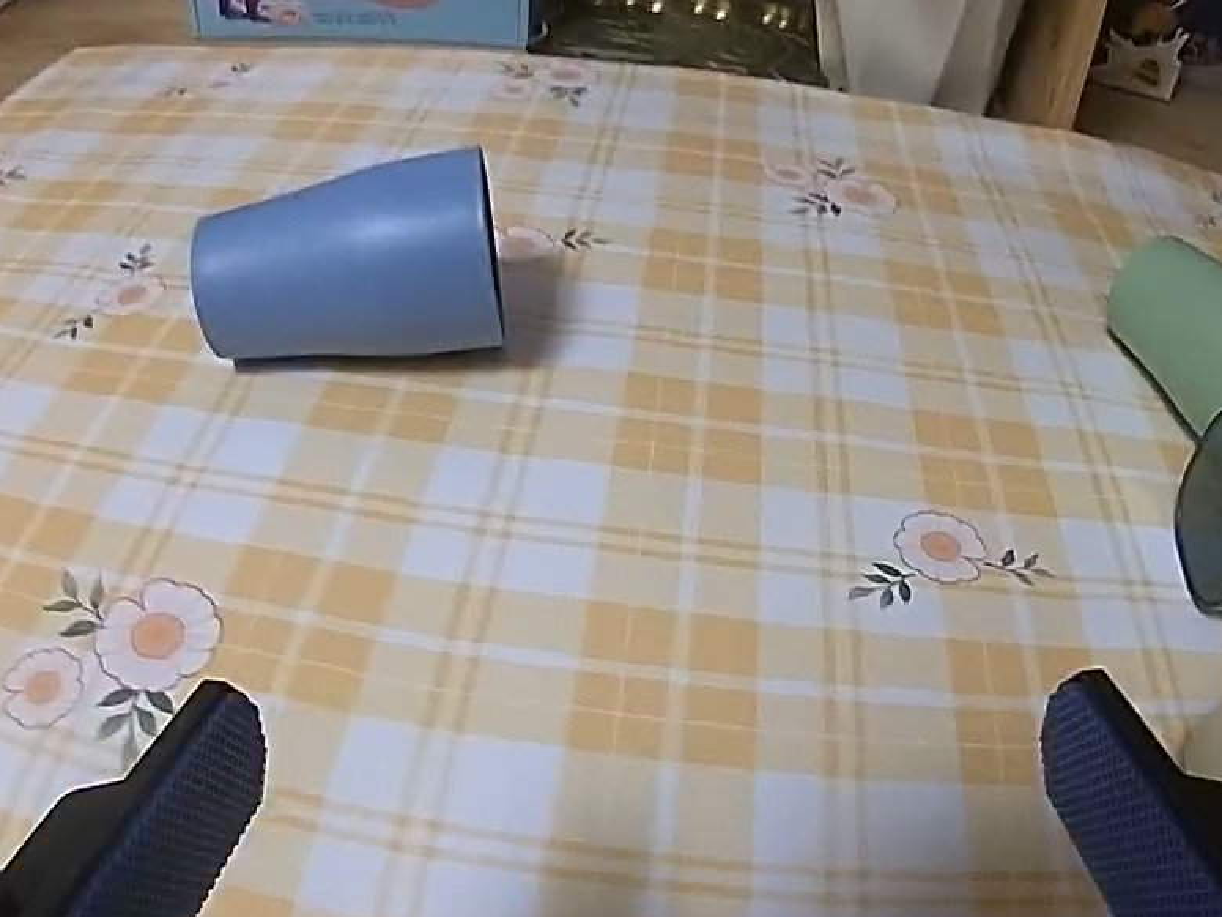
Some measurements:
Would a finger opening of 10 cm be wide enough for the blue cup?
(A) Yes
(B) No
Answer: A
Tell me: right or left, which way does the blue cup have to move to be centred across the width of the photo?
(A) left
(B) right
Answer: B
